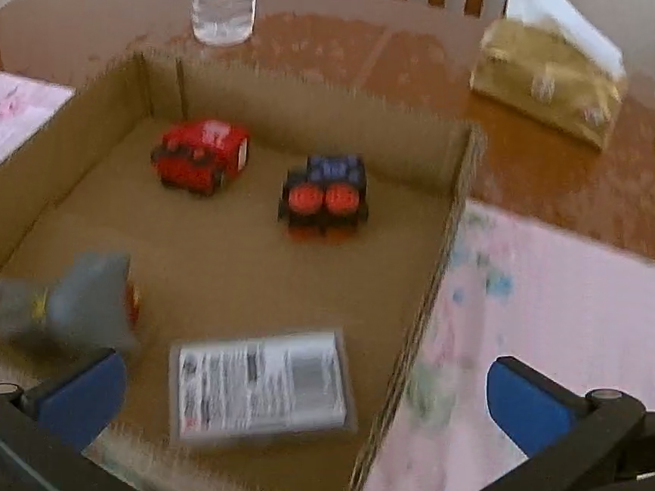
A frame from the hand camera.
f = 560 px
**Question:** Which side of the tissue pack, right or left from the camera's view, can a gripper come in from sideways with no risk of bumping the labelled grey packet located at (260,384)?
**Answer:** right

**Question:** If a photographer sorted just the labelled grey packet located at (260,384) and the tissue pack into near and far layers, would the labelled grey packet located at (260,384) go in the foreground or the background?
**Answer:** the foreground

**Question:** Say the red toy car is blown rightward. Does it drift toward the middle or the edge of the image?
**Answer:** the middle

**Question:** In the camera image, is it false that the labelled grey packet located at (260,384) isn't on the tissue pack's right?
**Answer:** no

